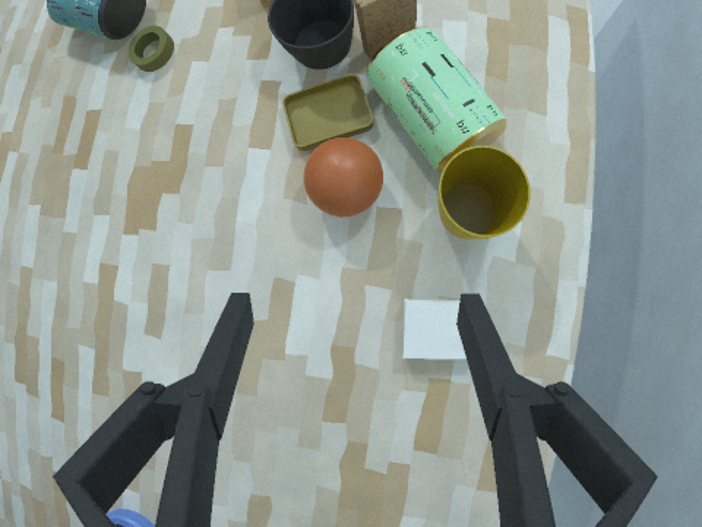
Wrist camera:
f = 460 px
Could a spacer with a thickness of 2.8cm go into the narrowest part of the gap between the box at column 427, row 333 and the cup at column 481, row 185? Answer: yes
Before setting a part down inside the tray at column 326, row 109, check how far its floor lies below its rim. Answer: about 1.2cm
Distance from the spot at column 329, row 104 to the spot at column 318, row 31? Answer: about 8.4cm
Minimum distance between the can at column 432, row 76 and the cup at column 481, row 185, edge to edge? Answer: about 0.6cm
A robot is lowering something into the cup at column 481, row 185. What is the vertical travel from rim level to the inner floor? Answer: about 9.0cm
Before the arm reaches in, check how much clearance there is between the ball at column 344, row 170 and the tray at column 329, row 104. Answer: about 1.5cm
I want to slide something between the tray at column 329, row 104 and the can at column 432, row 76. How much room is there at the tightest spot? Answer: about 1.0cm
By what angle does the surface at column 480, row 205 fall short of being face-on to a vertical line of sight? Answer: about 0 degrees
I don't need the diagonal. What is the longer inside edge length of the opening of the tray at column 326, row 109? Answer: about 7.2cm
